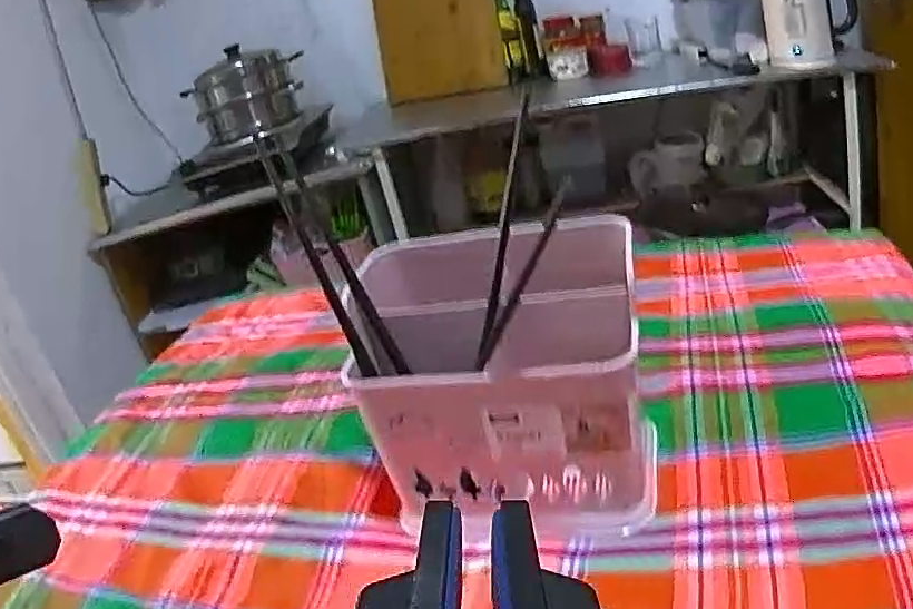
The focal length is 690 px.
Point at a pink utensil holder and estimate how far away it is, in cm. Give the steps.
Position in the image: (513, 377)
Edges: (347, 396), (637, 370)
Size in the image = sqrt((637 - 347)^2 + (396 - 370)^2) = 291 px
True size: about 14.2 cm
Distance from the camera = focal length * true size / size in the image = 690 * 14.2 / 291 = 33.7 cm
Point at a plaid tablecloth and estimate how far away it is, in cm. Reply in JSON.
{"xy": [863, 451], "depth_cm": 34.0}
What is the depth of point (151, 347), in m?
1.64
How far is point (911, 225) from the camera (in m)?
1.40
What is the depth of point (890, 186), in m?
1.36
